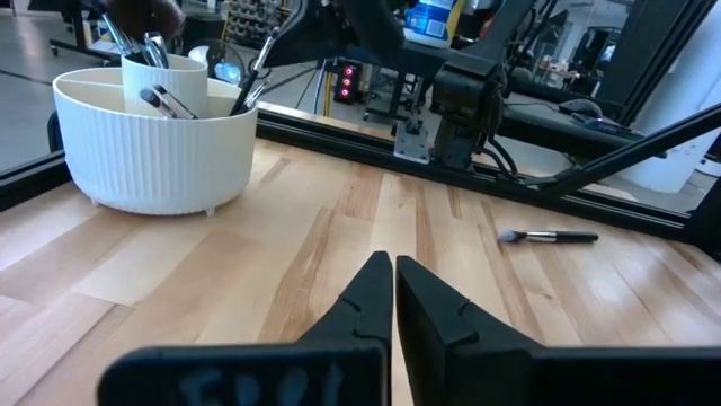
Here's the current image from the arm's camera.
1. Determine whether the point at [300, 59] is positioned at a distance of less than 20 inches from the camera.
yes
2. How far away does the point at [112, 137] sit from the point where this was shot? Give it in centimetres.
~24.9 centimetres
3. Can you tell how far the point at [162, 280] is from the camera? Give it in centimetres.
~24.2 centimetres
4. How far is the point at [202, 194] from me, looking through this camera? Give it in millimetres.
~295 millimetres
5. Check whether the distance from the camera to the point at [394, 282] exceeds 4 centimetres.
yes
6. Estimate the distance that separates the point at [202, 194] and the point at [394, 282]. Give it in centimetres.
~24.8 centimetres
